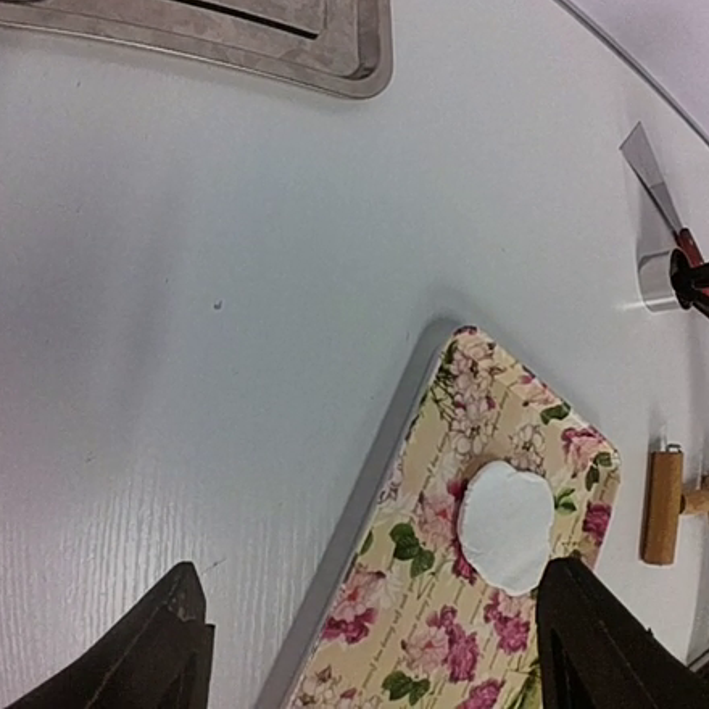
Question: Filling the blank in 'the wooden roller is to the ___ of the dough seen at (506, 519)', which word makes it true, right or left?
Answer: right

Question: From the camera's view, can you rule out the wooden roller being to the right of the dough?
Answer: no

